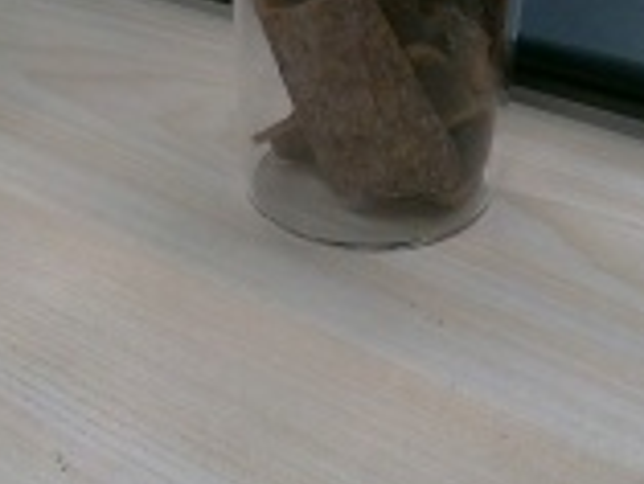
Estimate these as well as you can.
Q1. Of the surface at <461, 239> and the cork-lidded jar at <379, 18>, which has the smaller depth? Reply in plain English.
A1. The cork-lidded jar at <379, 18> is closer.

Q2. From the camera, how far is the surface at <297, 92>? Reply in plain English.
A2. Roughly 19.6 cm from the viewpoint.

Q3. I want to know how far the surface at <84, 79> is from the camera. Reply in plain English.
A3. Around 28.5 cm.

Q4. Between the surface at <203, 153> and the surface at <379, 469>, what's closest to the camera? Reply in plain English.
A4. The surface at <379, 469> is the nearer one.

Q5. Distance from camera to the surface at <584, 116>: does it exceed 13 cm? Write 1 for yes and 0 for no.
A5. 1

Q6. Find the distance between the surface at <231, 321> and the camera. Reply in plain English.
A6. About 19.0 cm from the camera.

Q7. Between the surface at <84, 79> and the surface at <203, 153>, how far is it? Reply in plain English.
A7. My estimate is 6.4 cm.

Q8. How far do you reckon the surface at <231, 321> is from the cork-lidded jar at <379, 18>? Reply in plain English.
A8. Close to 6.9 cm.

